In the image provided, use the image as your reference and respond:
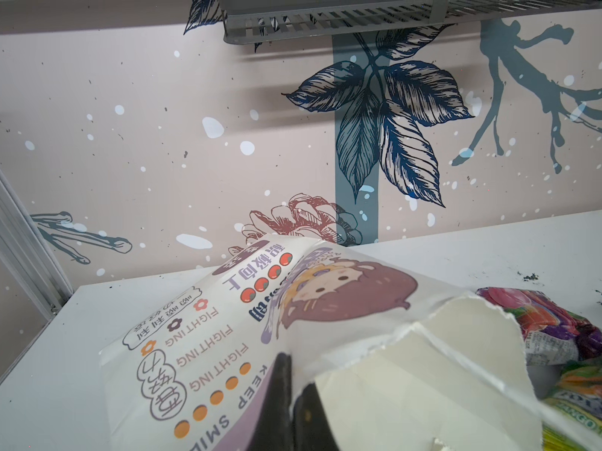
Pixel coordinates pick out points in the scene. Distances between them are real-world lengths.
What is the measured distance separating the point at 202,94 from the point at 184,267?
30.5cm

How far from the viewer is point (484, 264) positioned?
453 millimetres

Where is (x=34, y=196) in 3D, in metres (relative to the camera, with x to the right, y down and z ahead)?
(-0.438, -0.045, 0.394)

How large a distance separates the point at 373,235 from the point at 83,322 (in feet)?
1.757

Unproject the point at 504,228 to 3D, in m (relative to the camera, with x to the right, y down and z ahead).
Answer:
(0.411, 0.006, 0.535)

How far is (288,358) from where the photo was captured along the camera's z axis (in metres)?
0.089

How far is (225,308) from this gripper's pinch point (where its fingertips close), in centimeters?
12.7

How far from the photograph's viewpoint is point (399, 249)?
0.502 metres

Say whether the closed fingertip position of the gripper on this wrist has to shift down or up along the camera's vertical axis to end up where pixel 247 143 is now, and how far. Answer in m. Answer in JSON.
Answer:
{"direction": "up", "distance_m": 0.178}

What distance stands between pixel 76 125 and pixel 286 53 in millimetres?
330

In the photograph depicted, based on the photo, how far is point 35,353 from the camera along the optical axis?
1.145 feet

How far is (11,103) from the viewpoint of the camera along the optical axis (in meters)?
0.333

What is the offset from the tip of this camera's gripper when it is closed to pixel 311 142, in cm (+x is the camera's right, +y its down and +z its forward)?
(2.2, -18.3, 33.9)

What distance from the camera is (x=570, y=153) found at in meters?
0.521

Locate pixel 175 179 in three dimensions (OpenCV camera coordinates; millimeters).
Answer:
(-215, -75, 423)

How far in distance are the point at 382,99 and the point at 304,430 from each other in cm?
45.4

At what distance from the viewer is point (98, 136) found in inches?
14.71

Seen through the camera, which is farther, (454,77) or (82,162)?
(454,77)

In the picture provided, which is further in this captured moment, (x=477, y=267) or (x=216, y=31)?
(x=477, y=267)

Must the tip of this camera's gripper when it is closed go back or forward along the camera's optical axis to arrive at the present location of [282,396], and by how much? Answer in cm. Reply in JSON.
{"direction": "back", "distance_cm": 2.3}

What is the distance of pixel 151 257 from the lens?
479 millimetres

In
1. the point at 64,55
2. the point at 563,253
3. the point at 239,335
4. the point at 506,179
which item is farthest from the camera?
the point at 506,179

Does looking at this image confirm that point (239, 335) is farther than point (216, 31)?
No

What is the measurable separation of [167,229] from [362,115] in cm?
39.7

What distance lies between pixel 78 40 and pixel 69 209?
0.813ft

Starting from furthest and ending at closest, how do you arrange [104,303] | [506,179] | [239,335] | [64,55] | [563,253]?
[506,179]
[563,253]
[104,303]
[64,55]
[239,335]

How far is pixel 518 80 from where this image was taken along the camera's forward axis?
1.454 feet
